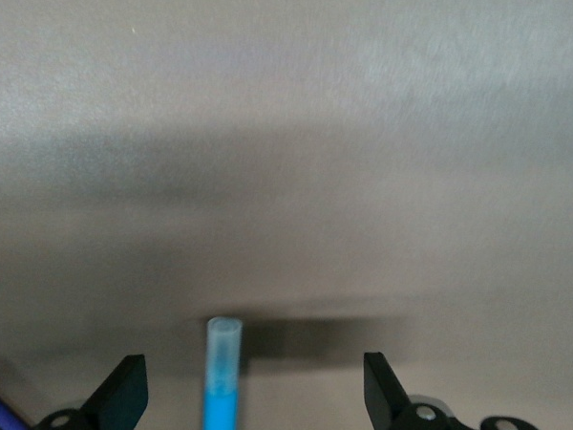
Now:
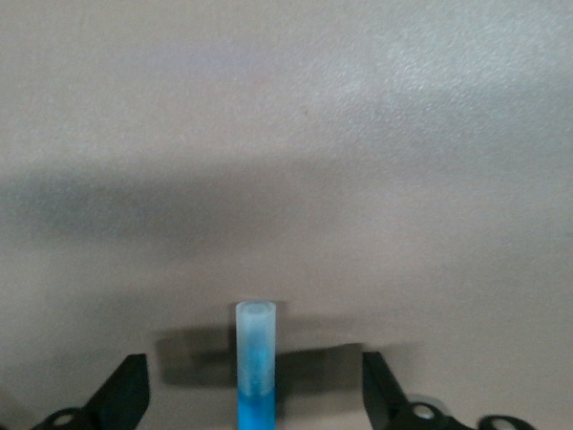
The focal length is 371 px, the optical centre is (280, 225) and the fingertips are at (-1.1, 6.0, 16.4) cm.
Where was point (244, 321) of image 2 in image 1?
[213, 336]
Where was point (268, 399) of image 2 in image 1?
[230, 399]
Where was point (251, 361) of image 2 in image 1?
[217, 369]
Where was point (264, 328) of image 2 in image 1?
[229, 344]
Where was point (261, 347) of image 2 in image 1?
[226, 358]
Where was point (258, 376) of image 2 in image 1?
[222, 381]
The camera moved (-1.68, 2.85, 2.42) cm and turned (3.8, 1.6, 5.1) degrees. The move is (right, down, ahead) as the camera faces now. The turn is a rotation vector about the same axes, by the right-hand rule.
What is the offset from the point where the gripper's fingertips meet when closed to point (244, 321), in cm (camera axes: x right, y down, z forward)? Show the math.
Match in image 1: (213, 336)
Lens distortion: small
With the camera's turn undone = (213, 336) rotated by (-3.8, -1.6, -5.1) degrees = (212, 370)
Disparity in y = 370 - 321 = 49 px
Pixels from centre = 370 - 225 = 145 px
Depth = (focal length × move down - pixels from centre × move ahead) / disparity = (371 × 2.85 - 145 × 2.42) / 49 = (1057.35 - 350.9) / 49 = 706.45 / 49 = 14.4 cm
Right of the camera = (x - centre x) × depth / focal length = (244 - 280) × 14.4 / 371 = -1.4 cm
Down from the camera = (y - centre y) × depth / focal length = (321 - 225) × 14.4 / 371 = 3.7 cm
From the fingertips = (right, down, depth) - fingertips = (-1.4, 3.7, 14.4) - (-1.1, 6.0, 16.4) = (-0.3, -2.3, -2.0) cm
Between the fingers? no
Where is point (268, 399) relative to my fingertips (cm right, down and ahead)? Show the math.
Match in image 1: (230, 399)
Lens distortion: small
With the camera's turn undone = (230, 399) rotated by (-3.8, -1.6, -5.1) degrees = (235, 435)
Disparity in y = 435 - 399 = 36 px
Pixels from centre = 435 - 225 = 210 px
Depth = (focal length × move down - pixels from centre × move ahead) / disparity = (371 × 2.85 - 210 × 2.42) / 36 = (1057.35 - 508.2) / 36 = 549.15 / 36 = 15.3 cm
Right of the camera = (x - centre x) × depth / focal length = (268 - 280) × 15.3 / 371 = -0.5 cm
Down from the camera = (y - centre y) × depth / focal length = (399 - 225) × 15.3 / 371 = 7.2 cm
From the fingertips = (right, down, depth) - fingertips = (-0.5, 7.2, 15.3) - (-1.1, 6.0, 16.4) = (0.6, 1.2, -1.1) cm
Between the fingers? maybe
